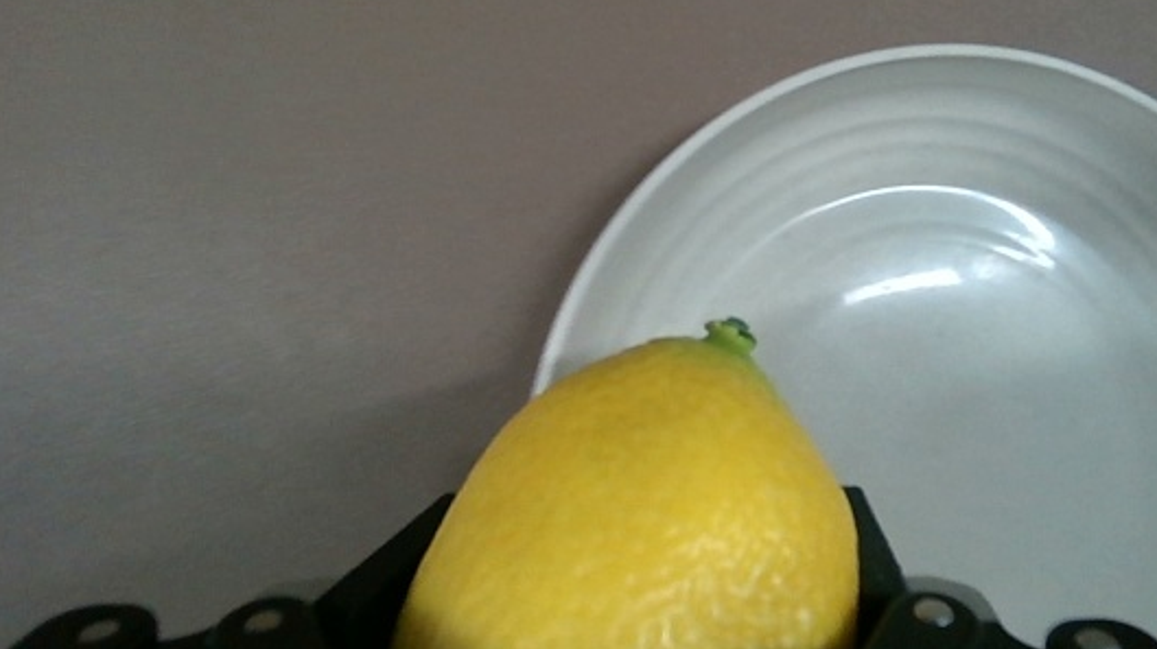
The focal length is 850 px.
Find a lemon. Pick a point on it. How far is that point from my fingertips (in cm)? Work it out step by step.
Where the fingertips would meet: pixel (649, 546), depth ≈ 16.4 cm
Lemon: pixel (641, 543), depth ≈ 10.5 cm
Ahead = object depth - fingertip depth = 10.5 - 16.4 = -5.9 cm
Right of the fingertips ≈ 0.3 cm
Down from the fingertips ≈ -2.3 cm
Total distance = √(ahead² + right² + down²) = √((-5.9)² + 0.3² + (-2.3)²) = 6.3 cm
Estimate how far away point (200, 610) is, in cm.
19.3
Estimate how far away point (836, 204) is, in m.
0.21
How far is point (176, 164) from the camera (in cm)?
19.9
